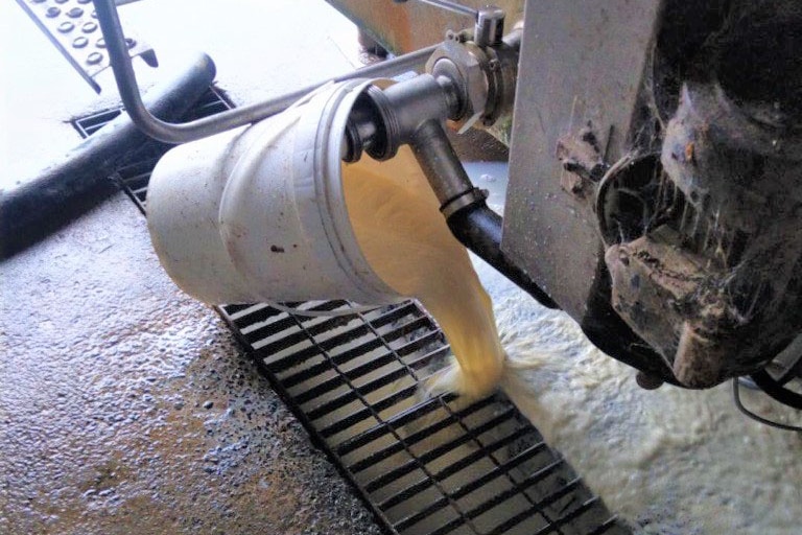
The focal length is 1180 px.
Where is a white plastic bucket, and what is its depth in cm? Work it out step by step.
Position in the image: (264, 211)
Endpoints: (151, 238), (341, 190)
Span in pixels = sqrt((341 - 151)^2 + (238 - 190)^2) = 196 px
Actual span: about 28.7 cm
Depth = focal length * actual span / span in pixels = 1180 * 28.7 / 196 = 172.8 cm
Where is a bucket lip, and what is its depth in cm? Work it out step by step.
Position in the image: (336, 191)
Endpoints: (328, 93), (359, 302)
Span in pixels = sqrt((359 - 328)^2 + (302 - 93)^2) = 211 px
Actual span: about 29.1 cm
Depth = focal length * actual span / span in pixels = 1180 * 29.1 / 211 = 162.7 cm
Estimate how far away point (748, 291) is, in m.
1.29
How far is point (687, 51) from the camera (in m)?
1.28
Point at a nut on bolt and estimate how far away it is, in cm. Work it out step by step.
Position in the image: (464, 77)
Endpoints: (450, 41), (478, 119)
Span in pixels = sqrt((478 - 450)^2 + (119 - 41)^2) = 83 px
Actual span: about 12.4 cm
Depth = focal length * actual span / span in pixels = 1180 * 12.4 / 83 = 176.3 cm
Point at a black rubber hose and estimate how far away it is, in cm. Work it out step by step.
Position in the image: (489, 247)
Endpoints: (460, 210), (548, 307)
Span in pixels = sqrt((548 - 460)^2 + (307 - 210)^2) = 131 px
Actual span: about 18.6 cm
Depth = focal length * actual span / span in pixels = 1180 * 18.6 / 131 = 167.5 cm
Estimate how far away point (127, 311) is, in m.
2.20
